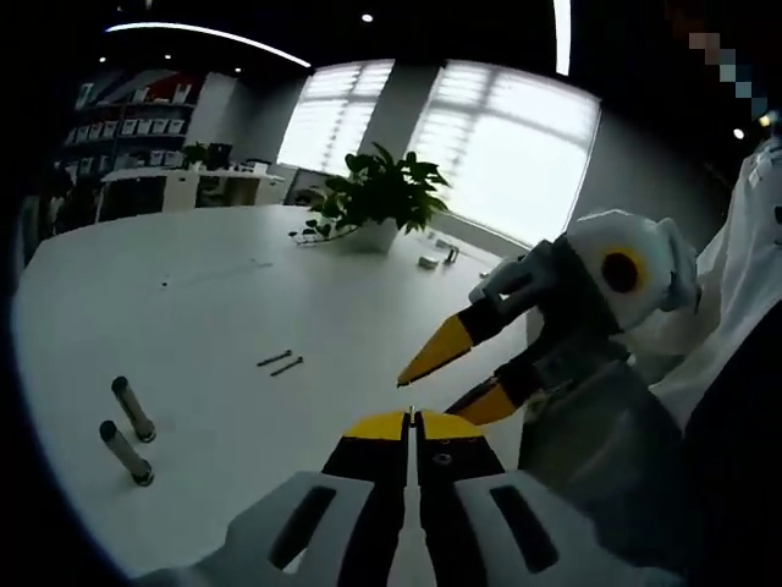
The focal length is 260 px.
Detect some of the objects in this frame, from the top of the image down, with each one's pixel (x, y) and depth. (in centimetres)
1. white window blind: [329, 121], 283.9 cm
2. white window blind: [513, 147], 200.4 cm
3. green potted plant: [381, 196], 76.9 cm

